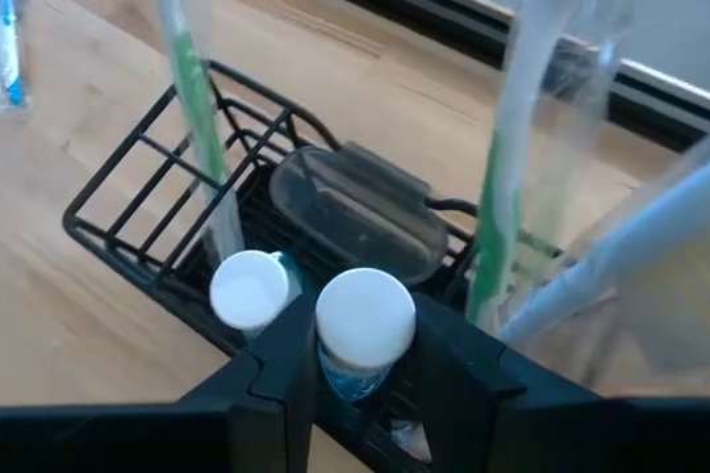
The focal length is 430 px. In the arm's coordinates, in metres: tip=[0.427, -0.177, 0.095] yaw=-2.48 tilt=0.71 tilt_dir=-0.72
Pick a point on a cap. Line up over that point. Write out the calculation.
Cap: pixel (359, 352)
Spot straight below the gripper: (366, 307)
Error right in the picture ≈ -0.001 m
Error up in the picture ≈ -0.012 m
Picture right, in the arm's axes = (cos(yaw), sin(yaw)) = (cos(-2.48), sin(-2.48)) = (-0.789, -0.614)
Picture up, in the arm's axes = (-sin(yaw), cos(yaw)) = (0.614, -0.789)
Move = error right * picture right + error up * picture up = -0.001 * (-0.789, -0.614) + (-0.012) * (0.614, -0.789) = (-0.007, 0.010) m
Target = tip + move = (0.427, -0.177) + (-0.007, 0.010) = (0.420, -0.167) m
Distance to move = sqrt((-0.007)^2 + 0.010^2) = 0.012 m
Lined up already (within 0.02 m)? 0.012 < 0.02, so yes
